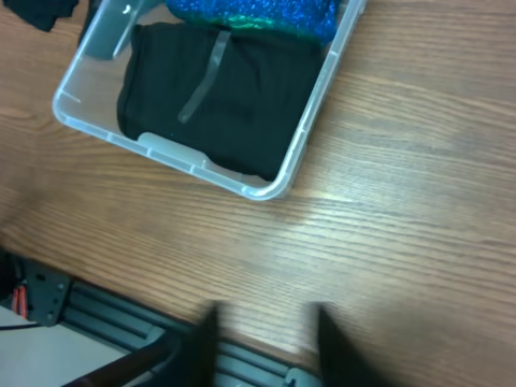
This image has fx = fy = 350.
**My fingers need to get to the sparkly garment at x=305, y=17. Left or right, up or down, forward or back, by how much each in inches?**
1.7 in right; 3.4 in up; 14.3 in forward

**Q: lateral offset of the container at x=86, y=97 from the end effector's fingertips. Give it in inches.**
8.3 in left

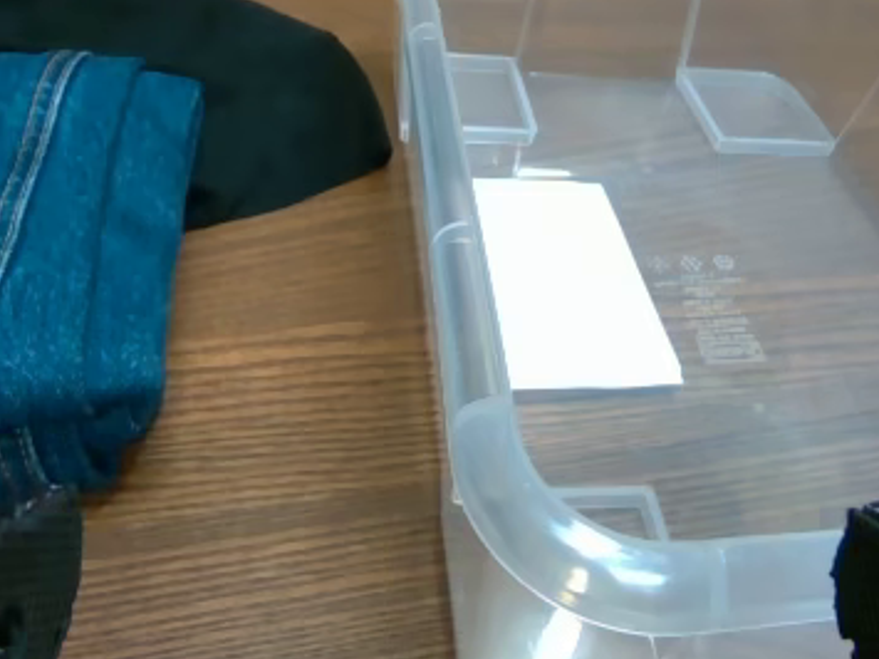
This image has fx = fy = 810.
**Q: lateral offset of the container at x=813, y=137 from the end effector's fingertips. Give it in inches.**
7.7 in right

